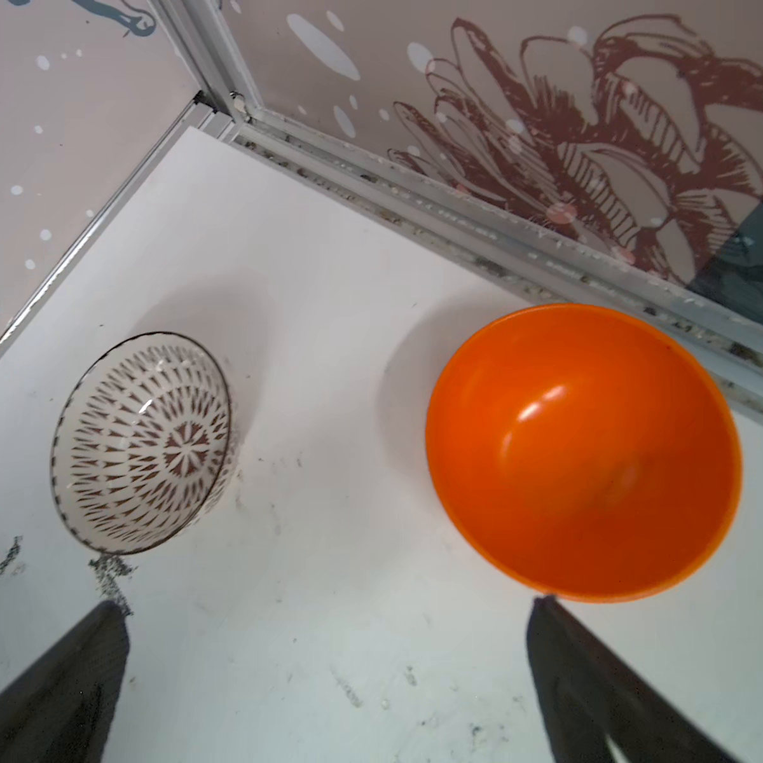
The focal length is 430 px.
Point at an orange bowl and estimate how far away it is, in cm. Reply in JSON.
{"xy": [585, 456], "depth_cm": 20.6}
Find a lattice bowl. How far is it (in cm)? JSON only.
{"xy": [143, 449], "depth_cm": 27.8}
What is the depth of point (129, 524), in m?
0.244
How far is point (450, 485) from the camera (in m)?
0.190
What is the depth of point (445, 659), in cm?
21.0
